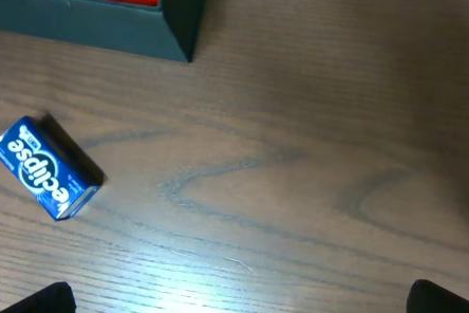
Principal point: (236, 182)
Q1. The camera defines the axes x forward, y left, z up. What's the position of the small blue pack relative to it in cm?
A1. (25.1, 12.8, -0.4)

